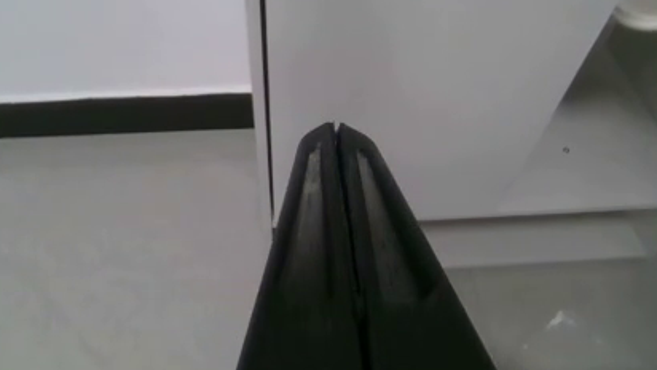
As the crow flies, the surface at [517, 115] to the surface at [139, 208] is 18.2 inches.
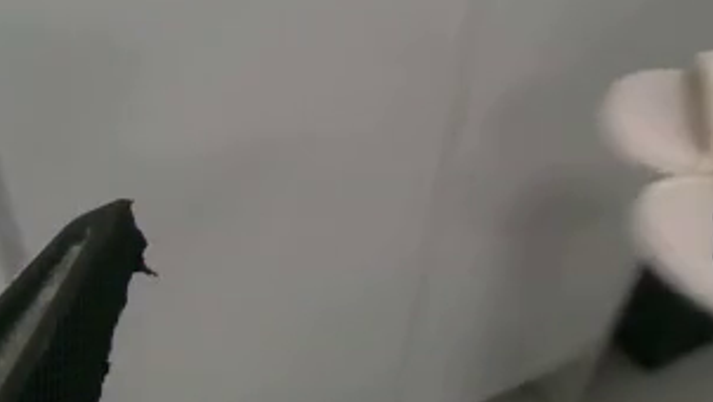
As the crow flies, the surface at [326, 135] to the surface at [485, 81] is 3.6 inches.
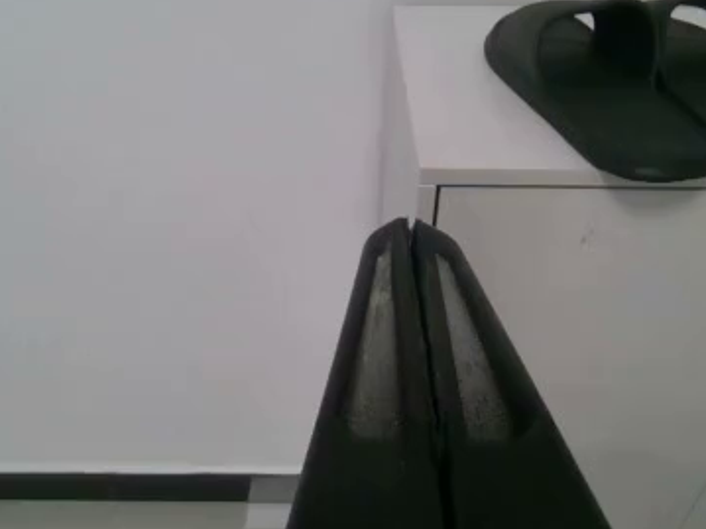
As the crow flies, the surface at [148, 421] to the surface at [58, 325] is 7.2 inches.
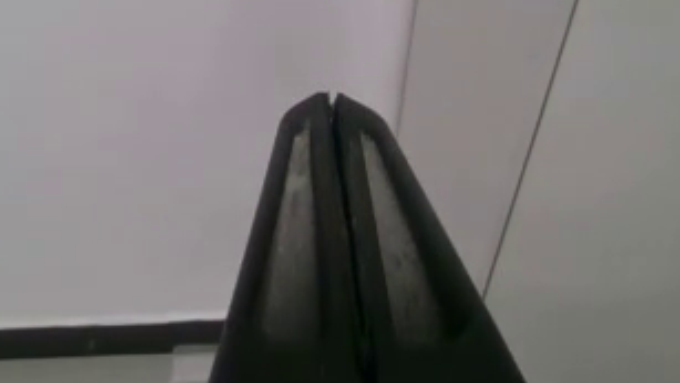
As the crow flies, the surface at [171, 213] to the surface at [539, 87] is 19.4 inches.
